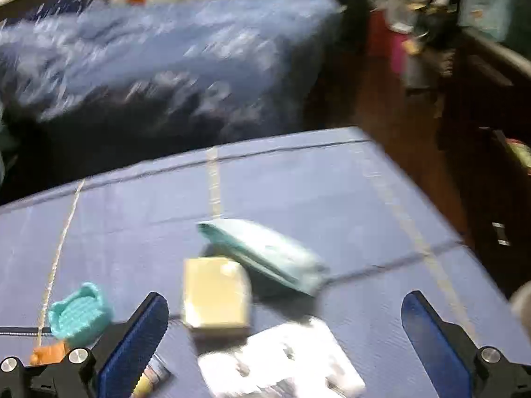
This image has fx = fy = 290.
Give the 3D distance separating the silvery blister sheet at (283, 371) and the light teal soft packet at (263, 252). It comes to 7.5 centimeters.
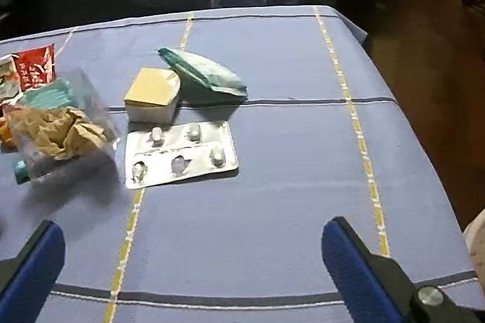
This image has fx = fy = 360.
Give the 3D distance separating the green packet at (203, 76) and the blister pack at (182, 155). It comes to 6.6 centimeters.
